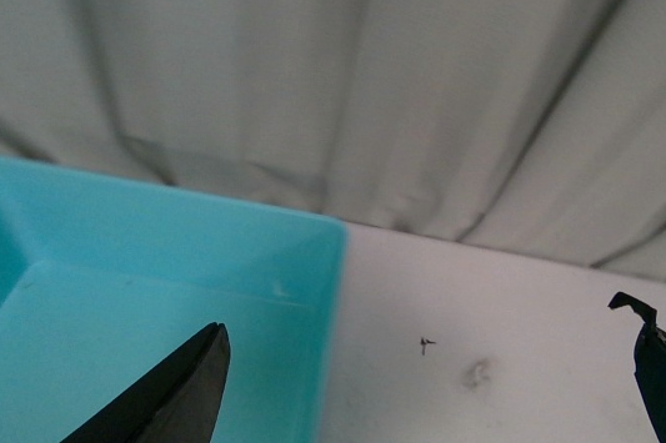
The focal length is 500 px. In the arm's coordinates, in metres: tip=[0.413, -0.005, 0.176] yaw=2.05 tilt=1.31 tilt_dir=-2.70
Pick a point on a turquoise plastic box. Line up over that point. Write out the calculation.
Turquoise plastic box: at (104, 270)
Spot straight below the gripper: below the image
Error right in the image ~ -0.180 m
Error up in the image ~ 0.186 m
Image right, in the arm's axes = (cos(yaw), sin(yaw)) = (cos(2.05), sin(2.05)) = (-0.461, 0.887)
Image up, in the arm's axes = (-sin(yaw), cos(yaw)) = (-0.887, -0.461)
Move = error right * image right + error up * image up = -0.180 * (-0.461, 0.887) + 0.186 * (-0.887, -0.461) = (-0.082, -0.245) m
New position = tip + move = (0.413, -0.005) + (-0.082, -0.245) = (0.331, -0.250) m
Length of the move = sqrt((-0.082)**2 + (-0.245)**2) = 0.258 m
Lined up before moving (within 0.02 m)? 0.258 >= 0.02, so no
